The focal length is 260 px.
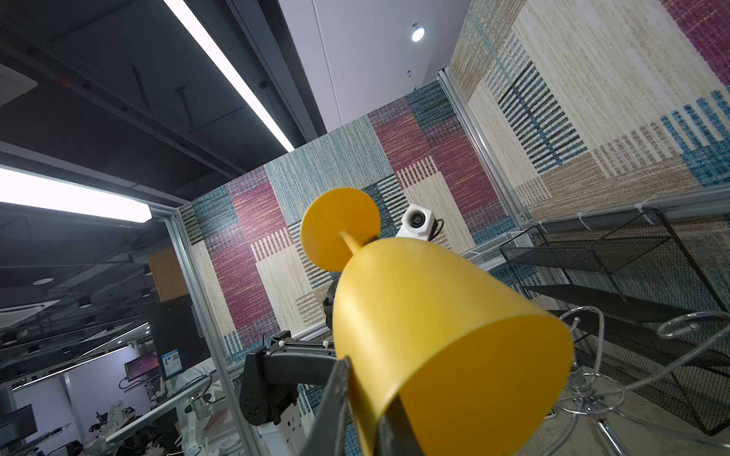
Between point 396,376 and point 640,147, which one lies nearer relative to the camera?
point 396,376

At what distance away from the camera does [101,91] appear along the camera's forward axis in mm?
2110

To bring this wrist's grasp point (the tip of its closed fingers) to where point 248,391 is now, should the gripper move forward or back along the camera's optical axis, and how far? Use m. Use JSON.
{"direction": "forward", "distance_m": 0.355}

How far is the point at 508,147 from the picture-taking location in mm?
747

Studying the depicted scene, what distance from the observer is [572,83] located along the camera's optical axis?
1.612ft

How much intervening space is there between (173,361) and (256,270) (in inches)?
15.24

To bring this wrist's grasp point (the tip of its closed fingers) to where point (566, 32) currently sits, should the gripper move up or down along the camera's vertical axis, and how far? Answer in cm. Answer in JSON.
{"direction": "up", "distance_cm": 37.5}

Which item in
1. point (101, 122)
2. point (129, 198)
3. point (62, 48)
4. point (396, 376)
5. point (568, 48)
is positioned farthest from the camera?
point (101, 122)

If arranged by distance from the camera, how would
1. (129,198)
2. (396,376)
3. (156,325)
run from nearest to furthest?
(396,376) → (129,198) → (156,325)

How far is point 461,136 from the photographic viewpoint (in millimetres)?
868

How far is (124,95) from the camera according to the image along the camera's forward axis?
2370 mm

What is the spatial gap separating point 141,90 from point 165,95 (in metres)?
0.200

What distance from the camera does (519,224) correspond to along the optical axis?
2.625 feet

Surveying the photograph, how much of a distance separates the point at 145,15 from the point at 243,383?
2.731 m

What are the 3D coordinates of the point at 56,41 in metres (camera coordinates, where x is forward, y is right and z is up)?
(1.862, -2.209, 1.249)

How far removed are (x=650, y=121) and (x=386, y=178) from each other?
1.929 ft

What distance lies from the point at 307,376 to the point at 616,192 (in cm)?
67.0

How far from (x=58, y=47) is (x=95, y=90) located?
0.290 m

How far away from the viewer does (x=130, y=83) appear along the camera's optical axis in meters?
2.327

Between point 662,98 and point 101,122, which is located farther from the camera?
point 101,122

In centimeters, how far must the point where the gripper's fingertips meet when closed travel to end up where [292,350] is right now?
37.6

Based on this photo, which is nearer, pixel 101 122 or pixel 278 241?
pixel 278 241

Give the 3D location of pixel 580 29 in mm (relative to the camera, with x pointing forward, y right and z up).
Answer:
(438, 376, 313)

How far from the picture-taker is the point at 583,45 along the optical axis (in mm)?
445

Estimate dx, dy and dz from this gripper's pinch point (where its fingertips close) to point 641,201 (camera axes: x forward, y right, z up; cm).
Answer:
(37.9, 51.9, 9.1)

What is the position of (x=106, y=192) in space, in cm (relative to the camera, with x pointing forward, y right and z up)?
(61.2, -60.8, 7.3)

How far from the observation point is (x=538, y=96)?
0.576 metres
